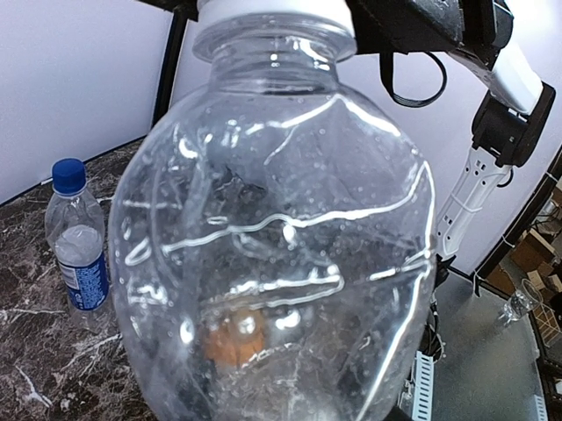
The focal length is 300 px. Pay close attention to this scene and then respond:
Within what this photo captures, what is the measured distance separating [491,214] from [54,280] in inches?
35.73

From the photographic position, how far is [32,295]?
0.322 meters

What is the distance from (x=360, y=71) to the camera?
23.70 inches

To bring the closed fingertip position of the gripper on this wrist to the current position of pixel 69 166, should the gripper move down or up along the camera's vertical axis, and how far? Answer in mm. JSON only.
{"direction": "up", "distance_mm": 92}

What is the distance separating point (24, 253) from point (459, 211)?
0.690 metres

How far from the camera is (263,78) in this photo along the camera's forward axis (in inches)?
2.47

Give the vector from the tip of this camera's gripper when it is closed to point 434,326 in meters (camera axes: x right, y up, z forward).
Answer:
(0.313, -0.172, 0.414)

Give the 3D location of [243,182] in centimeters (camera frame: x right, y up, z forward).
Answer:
(-0.6, 0.6, 6.0)

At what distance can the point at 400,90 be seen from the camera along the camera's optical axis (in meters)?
0.586

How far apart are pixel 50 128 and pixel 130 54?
26.3 cm

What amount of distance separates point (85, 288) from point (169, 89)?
0.679 m

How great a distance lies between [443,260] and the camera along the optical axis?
1.451 ft

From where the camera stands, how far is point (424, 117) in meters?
0.593

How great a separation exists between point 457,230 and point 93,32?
77.5cm

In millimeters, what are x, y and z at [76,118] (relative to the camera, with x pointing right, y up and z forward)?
(-438, 207, 550)

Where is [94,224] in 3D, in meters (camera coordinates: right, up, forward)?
(-0.166, -0.012, 0.245)

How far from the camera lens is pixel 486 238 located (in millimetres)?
646

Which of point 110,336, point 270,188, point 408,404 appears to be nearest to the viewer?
point 270,188

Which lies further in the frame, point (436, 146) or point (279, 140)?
point (436, 146)

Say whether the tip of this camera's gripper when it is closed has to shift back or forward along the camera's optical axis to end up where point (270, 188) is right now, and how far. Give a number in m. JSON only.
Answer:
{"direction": "back", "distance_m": 0.032}

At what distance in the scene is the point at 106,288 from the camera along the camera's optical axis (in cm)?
30.3

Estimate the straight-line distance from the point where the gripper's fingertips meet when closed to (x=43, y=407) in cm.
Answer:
33.8

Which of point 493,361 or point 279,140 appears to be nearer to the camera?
point 279,140

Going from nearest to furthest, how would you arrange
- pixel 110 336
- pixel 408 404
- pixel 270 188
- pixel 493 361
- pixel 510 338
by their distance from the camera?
pixel 270 188
pixel 110 336
pixel 408 404
pixel 493 361
pixel 510 338

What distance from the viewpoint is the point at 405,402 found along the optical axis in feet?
1.198

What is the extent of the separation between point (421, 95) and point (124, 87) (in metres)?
0.703
